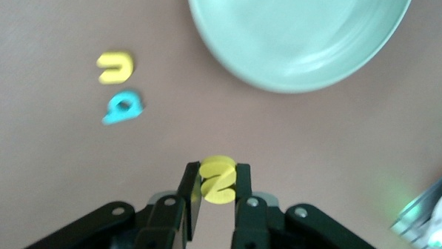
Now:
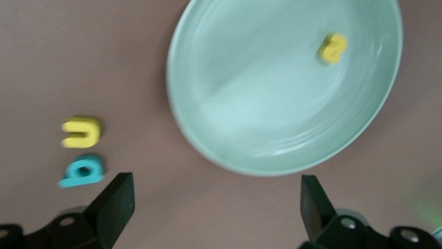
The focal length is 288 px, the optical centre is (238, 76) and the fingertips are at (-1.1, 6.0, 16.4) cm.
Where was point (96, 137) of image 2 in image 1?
[130, 69]
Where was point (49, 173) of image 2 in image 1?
[93, 113]
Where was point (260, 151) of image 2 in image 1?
[291, 68]
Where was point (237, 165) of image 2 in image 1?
[269, 81]
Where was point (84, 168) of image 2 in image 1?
[123, 103]
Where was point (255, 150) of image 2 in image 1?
[284, 67]
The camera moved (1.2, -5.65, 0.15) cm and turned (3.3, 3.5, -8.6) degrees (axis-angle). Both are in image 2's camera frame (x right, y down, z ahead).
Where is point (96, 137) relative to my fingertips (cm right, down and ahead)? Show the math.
Same point in image 1: (130, 69)
Lens distortion: small
With the camera's turn undone = (130, 69) rotated by (-3.3, -3.5, 8.6) degrees = (111, 68)
Parallax in y = 68 − 137 = -69 px
Pixels from centre = 68 − 76 = -8 px
Depth = (focal length × move down − pixels from centre × move ahead) ÷ parallax = (288 × (-5.65) − (-8) × 0.15) ÷ (-69) = (-1627.2 − (-1.2)) ÷ (-69) = -1626 ÷ (-69) = 23.6 cm
Right of the camera ≈ -11.8 cm
Down from the camera ≈ 5.0 cm
From the fingertips = (right, down, depth) − fingertips = (-11.8, 5.0, 23.6) − (-1.1, 6.0, 16.4) = (-10.7, -1.0, 7.2) cm
Would closing now pinch that exact spot? no
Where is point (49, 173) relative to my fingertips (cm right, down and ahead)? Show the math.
Same point in image 1: (93, 113)
Lens distortion: small
With the camera's turn undone = (93, 113) rotated by (-3.3, -3.5, 8.6) degrees = (64, 107)
Parallax in y = 107 − 173 = -66 px
Pixels from centre = 107 − 76 = 31 px
Depth = (focal length × move down − pixels from centre × move ahead) ÷ parallax = (288 × (-5.65) − 31 × 0.15) ÷ (-66) = (-1627.2 − 4.65) ÷ (-66) = -1631.85 ÷ (-66) = 24.7 cm
Right of the camera ≈ -16.4 cm
Down from the camera ≈ 8.4 cm
From the fingertips = (right, down, depth) − fingertips = (-16.4, 8.4, 24.7) − (-1.1, 6.0, 16.4) = (-15.3, 2.4, 8.3) cm
Would closing now pinch that exact spot? no
